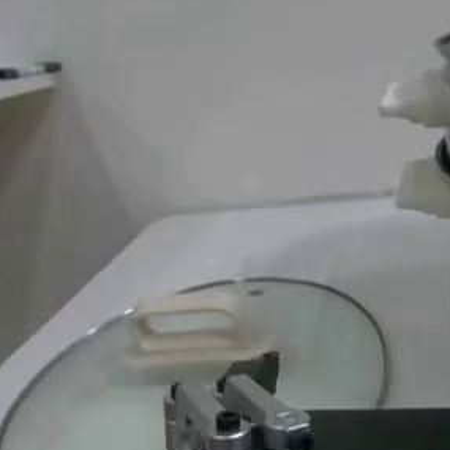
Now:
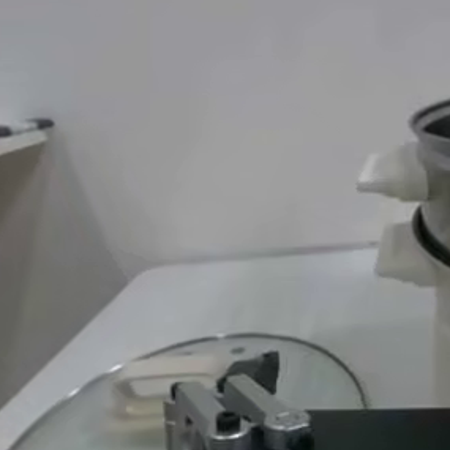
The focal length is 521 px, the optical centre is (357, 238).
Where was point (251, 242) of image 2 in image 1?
[265, 189]
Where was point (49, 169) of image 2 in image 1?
[59, 115]
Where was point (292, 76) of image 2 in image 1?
[306, 13]
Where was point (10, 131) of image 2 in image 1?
[17, 74]
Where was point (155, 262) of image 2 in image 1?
[168, 210]
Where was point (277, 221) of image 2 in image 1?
[291, 168]
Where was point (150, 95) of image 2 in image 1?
[159, 35]
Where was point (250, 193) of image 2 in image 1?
[263, 138]
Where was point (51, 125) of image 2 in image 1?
[59, 69]
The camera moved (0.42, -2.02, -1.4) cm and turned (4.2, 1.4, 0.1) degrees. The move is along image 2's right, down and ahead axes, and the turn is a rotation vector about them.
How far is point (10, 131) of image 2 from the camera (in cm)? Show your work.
In image 1: (17, 74)
Lens distortion: too large to triangulate
Estimated depth ~ 63.8 cm
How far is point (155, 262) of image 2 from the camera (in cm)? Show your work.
In image 1: (168, 210)
Lens distortion: small
With the camera's turn undone = (168, 210) rotated by (-4.2, -1.4, -0.1) degrees = (154, 248)
Parallax in y = 248 - 262 = -14 px
Pixels from centre = 248 - 238 = 10 px
Depth = (focal length * move down - pixels from centre * move ahead) / parallax = (521 * (-2.02) - 10 * (-1.4)) / (-14) = (-1052.42 - (-14)) / (-14) = -1038.42 / (-14) = 74.2 cm
